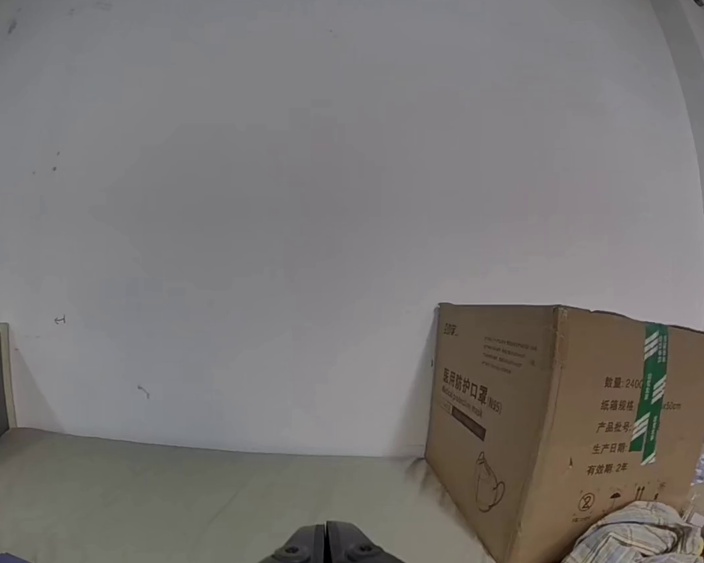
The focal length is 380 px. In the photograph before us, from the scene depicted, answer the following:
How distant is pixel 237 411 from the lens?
107.1cm

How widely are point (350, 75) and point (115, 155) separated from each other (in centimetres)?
82.3

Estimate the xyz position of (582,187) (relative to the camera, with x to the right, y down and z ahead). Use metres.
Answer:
(0.848, -0.387, 1.238)

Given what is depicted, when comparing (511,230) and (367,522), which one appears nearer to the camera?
(367,522)

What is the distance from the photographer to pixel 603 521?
50.7cm

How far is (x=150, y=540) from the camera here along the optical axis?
51.8 cm

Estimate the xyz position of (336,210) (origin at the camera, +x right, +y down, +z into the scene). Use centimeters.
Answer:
(-4.5, -21.7, 114.8)

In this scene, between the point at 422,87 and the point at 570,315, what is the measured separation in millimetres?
975

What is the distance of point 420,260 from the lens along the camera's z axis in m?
1.163

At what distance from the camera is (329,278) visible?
113.2 cm

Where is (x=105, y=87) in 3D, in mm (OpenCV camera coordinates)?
(-871, -771, 1102)

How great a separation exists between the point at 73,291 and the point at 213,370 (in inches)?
22.40

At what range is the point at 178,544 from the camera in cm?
52.6

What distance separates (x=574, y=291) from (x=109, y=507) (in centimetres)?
152.3

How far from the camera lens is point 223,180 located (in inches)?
44.10

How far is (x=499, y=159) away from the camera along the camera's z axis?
1.213 metres

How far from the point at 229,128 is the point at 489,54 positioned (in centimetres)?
97.9

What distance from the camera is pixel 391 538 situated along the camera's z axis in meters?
0.631

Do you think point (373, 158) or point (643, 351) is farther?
point (373, 158)

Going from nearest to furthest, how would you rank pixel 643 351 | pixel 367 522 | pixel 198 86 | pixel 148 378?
pixel 643 351
pixel 367 522
pixel 148 378
pixel 198 86

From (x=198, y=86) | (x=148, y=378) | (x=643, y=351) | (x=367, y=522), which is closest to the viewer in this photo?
(x=643, y=351)

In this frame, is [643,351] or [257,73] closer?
[643,351]

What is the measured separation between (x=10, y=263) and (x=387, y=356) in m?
1.401
